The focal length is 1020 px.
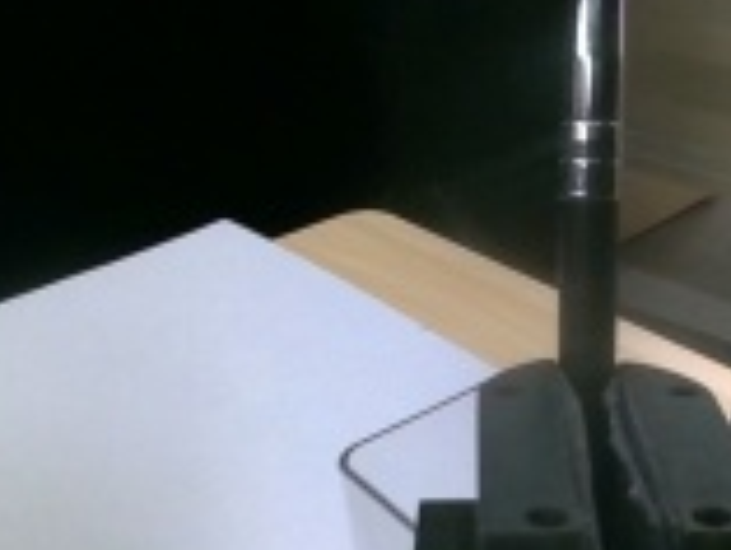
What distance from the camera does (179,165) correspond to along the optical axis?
957mm

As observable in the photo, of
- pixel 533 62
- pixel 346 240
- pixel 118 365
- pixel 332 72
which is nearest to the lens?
pixel 118 365

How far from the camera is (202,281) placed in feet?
1.824

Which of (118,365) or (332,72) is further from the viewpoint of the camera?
(332,72)

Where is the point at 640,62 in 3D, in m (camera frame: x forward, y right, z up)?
(1.633, 0.446, 0.341)

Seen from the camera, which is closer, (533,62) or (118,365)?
(118,365)

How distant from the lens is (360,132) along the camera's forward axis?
1.083m

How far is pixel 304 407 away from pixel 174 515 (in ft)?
0.257

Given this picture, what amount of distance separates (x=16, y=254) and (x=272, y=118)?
0.883 feet

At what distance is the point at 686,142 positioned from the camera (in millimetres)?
1613

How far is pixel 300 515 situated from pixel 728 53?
4.348ft

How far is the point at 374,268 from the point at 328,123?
1.573 ft

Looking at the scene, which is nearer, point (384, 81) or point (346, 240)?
point (346, 240)

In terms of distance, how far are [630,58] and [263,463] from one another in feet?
4.565

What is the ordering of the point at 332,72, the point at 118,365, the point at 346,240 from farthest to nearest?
the point at 332,72
the point at 346,240
the point at 118,365

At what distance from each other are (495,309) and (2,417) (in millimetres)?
244

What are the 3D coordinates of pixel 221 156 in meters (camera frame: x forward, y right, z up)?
(0.983, -0.130, 0.108)

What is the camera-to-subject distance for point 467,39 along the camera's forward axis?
45.20 inches

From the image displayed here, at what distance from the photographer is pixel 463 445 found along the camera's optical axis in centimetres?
25.4

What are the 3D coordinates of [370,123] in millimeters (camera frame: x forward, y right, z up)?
(1089, 9, 156)

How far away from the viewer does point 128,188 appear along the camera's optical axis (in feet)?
3.049

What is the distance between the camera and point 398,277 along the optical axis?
0.583 metres

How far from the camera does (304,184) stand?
105.6cm
